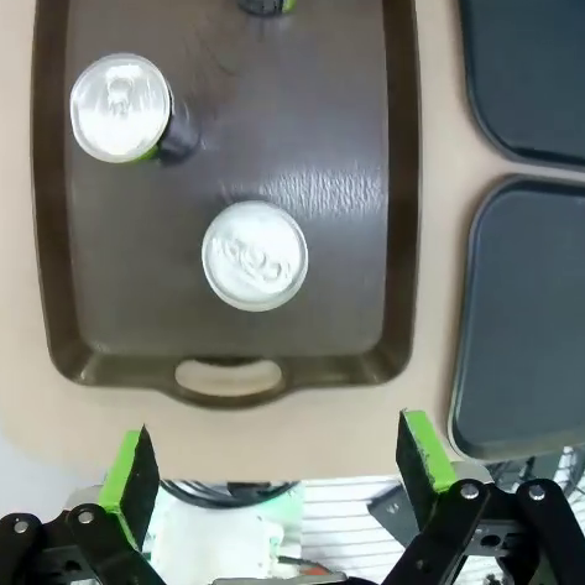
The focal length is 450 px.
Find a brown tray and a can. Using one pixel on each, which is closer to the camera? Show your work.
Brown tray: pixel (286, 93), depth ≈ 30.7 cm
Can: pixel (252, 244), depth ≈ 21.6 cm
Comparison: 21.6 < 30.7
Closer to the camera: can
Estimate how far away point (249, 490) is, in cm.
54.0
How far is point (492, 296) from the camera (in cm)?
34.7
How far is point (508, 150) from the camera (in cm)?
31.3
